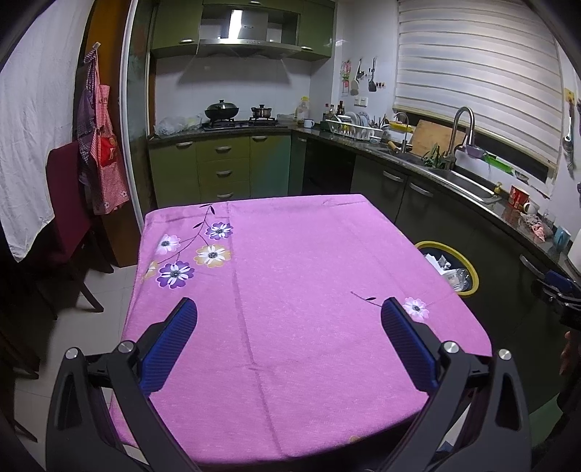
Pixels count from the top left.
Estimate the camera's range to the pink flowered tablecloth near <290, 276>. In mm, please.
386 mm
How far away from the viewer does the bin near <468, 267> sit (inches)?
20.1 in
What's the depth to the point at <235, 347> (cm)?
26.3 cm
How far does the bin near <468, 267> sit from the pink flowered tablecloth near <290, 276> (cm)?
55.8 cm
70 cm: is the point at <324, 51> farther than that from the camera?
yes
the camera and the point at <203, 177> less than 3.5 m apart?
yes
